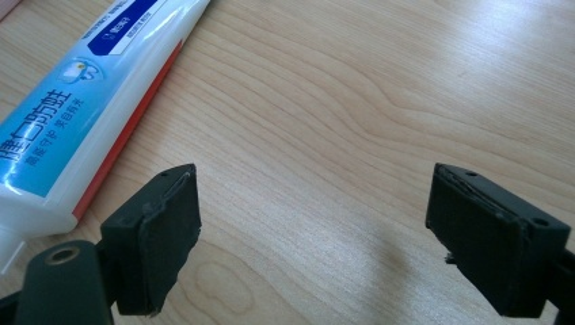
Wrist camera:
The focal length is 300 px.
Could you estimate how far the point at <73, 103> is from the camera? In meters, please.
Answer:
It's about 0.112 meters away.
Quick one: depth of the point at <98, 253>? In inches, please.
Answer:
Somewhere near 2.4 inches.
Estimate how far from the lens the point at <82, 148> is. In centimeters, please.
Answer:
The camera is 10.9 centimeters from the point at <82, 148>.
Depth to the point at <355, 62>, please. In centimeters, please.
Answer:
I'd say 17.4 centimeters.
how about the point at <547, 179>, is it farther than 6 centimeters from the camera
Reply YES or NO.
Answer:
YES
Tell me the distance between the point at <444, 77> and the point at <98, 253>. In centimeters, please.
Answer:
I get 18.2 centimeters.
